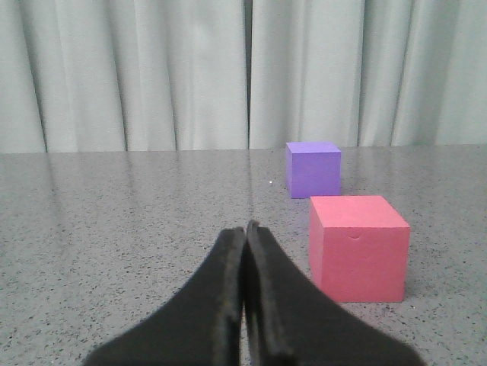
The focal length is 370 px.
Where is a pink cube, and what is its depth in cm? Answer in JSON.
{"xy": [359, 235], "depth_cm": 26.1}
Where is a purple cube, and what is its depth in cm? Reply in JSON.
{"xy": [312, 162], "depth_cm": 46.0}
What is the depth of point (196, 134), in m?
0.730
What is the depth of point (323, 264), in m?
0.268
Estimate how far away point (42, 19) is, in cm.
67.1
